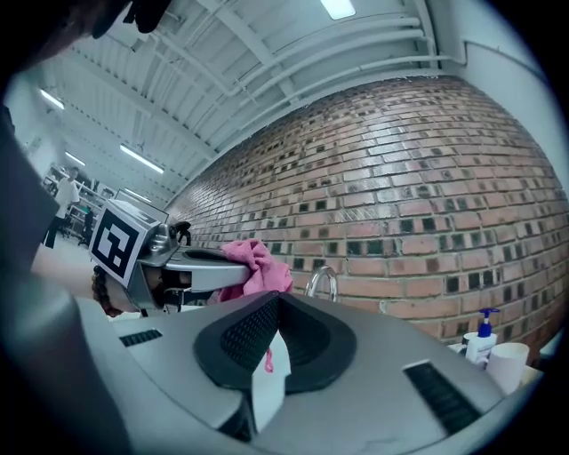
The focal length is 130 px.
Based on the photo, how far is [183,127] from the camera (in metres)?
1.54

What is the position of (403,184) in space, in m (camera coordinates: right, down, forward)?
(0.436, -0.151, 0.376)

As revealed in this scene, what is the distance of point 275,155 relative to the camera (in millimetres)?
882

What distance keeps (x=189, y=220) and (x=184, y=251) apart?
1540 millimetres

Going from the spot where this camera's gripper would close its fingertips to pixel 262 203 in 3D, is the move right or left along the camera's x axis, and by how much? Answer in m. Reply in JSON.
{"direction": "left", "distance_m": 0.103}

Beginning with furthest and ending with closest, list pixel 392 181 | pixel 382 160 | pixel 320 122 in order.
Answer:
pixel 320 122 → pixel 382 160 → pixel 392 181

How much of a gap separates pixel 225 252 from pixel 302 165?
2.170 feet

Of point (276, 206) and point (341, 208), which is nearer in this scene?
point (341, 208)

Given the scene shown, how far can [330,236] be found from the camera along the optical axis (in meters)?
0.47

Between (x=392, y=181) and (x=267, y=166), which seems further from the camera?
(x=267, y=166)

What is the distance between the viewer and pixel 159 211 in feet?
6.76

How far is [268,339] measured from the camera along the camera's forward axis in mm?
84

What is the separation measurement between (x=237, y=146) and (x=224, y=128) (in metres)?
0.63

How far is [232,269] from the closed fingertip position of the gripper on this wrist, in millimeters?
68

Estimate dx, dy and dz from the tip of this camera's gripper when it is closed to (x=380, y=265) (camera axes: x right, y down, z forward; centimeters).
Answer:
(30.2, 6.5, 23.8)

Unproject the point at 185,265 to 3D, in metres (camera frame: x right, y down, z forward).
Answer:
(-0.100, 0.041, 0.119)

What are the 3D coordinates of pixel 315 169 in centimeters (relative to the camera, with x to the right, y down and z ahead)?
(16.4, -28.3, 62.8)

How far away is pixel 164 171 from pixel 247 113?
258.0cm

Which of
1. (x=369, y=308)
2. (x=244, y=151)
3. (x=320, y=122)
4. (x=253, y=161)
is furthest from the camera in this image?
(x=244, y=151)

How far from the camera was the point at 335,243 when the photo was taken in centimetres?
44.8

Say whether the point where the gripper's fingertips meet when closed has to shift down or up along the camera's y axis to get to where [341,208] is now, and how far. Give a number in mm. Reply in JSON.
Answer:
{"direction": "up", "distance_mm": 121}

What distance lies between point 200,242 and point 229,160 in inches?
37.72

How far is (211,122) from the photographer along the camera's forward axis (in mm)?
1549

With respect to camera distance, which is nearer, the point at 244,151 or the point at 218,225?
the point at 218,225

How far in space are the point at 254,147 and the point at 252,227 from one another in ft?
2.83

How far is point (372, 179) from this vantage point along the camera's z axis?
45.1 centimetres

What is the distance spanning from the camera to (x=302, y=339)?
7.2 centimetres
